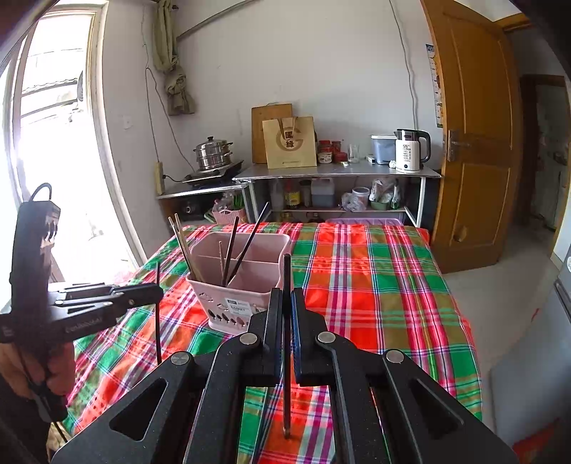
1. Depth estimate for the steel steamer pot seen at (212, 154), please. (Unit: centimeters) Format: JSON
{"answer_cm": 133}
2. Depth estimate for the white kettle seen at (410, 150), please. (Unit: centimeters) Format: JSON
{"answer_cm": 94}
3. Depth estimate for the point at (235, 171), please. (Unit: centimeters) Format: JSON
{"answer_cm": 147}
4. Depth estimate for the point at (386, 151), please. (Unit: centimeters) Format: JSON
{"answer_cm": 118}
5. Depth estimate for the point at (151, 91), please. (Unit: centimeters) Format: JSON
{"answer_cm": 111}
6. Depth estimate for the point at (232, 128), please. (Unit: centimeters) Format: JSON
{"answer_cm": 152}
